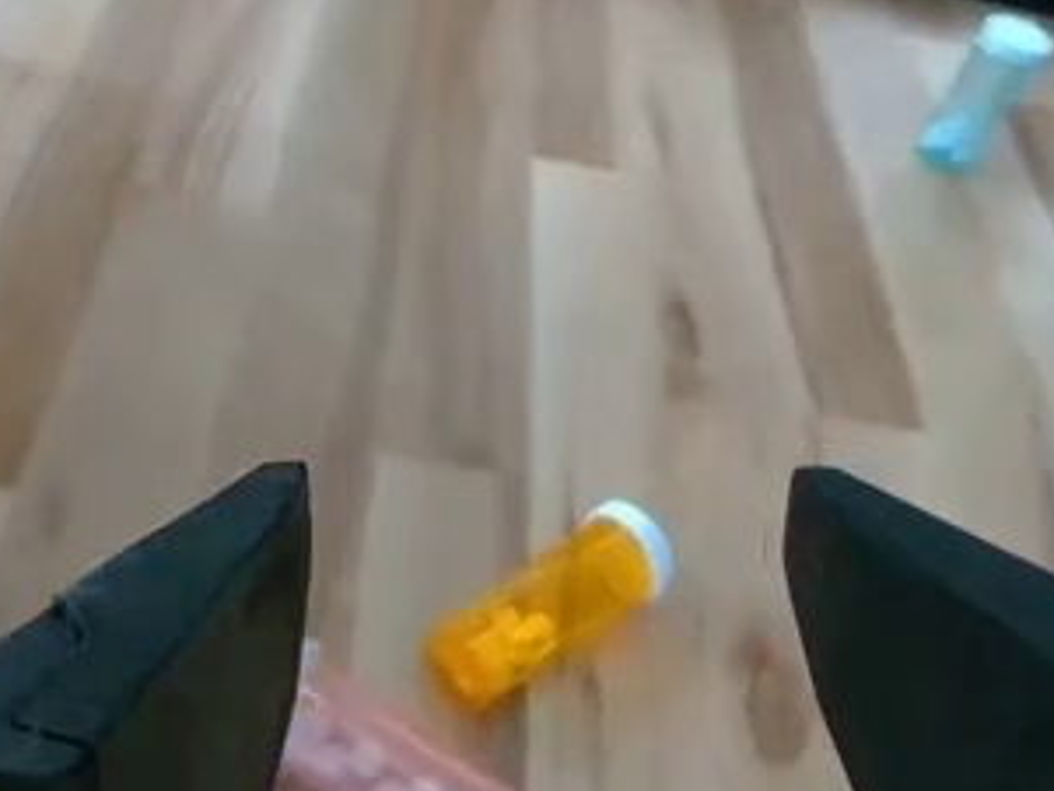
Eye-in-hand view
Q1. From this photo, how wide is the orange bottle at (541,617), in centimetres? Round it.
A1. approx. 2 cm

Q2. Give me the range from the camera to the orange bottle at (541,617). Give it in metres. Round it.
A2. approx. 0.28 m

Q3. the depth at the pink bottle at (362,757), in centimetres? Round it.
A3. approx. 25 cm

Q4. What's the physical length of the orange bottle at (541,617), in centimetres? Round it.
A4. approx. 6 cm

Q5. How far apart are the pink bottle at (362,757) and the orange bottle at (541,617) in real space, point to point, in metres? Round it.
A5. approx. 0.06 m

